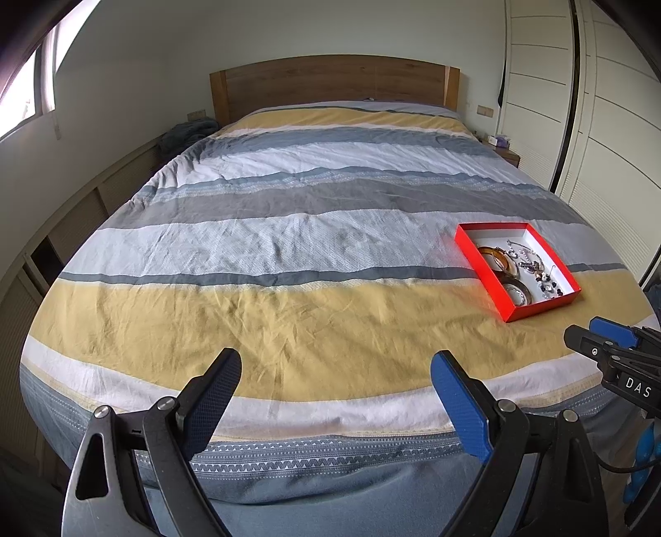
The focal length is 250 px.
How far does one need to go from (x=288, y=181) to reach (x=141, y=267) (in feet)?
1.422

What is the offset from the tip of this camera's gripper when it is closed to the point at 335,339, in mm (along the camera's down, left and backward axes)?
(35, 0, -170)

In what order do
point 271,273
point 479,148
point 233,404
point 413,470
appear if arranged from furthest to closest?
point 479,148
point 271,273
point 233,404
point 413,470

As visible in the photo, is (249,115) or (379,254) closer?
(379,254)

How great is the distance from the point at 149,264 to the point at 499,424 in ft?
1.792

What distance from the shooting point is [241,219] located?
516mm

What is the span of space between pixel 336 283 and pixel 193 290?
0.226 meters

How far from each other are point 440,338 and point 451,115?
66.64 inches

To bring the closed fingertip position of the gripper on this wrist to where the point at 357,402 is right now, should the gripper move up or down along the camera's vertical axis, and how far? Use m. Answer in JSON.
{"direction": "down", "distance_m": 0.092}

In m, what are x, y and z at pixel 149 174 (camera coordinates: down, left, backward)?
(-0.768, 1.343, -1.346)

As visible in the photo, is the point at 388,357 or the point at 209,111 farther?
the point at 209,111

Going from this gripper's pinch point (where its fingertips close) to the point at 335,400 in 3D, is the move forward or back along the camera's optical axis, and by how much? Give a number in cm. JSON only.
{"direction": "forward", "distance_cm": 11.9}

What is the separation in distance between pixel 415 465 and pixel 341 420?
9.0 cm

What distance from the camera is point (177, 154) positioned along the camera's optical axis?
139.6 cm

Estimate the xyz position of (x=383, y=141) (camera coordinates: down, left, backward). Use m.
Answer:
(-0.603, -0.204, -0.966)

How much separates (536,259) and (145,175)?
209.4 cm

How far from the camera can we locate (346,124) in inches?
47.74

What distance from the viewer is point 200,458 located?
0.179m

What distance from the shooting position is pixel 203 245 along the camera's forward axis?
1.468ft

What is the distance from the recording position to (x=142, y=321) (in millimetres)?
308

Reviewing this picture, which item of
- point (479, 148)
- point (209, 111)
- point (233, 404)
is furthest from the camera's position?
point (209, 111)

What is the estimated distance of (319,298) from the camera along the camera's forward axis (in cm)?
35.3

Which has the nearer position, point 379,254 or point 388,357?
point 388,357

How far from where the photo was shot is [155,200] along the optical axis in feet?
2.084

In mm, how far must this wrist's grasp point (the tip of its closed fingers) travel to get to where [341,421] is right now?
148

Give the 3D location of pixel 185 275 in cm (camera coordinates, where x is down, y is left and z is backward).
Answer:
(-1.0, 25.8, -38.3)

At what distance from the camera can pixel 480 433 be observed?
61 mm
